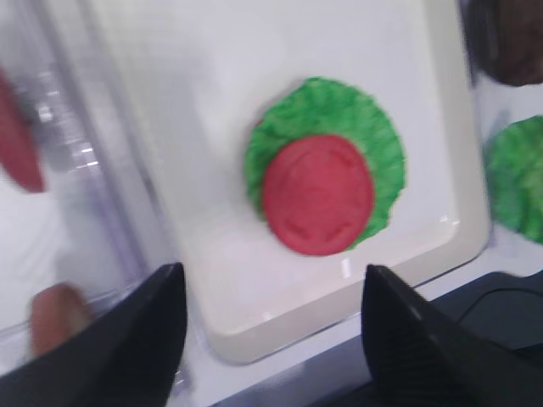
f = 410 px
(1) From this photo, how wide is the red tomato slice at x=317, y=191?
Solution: 7.1cm wide.
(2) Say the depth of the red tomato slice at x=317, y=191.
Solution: About 25.0cm from the camera.
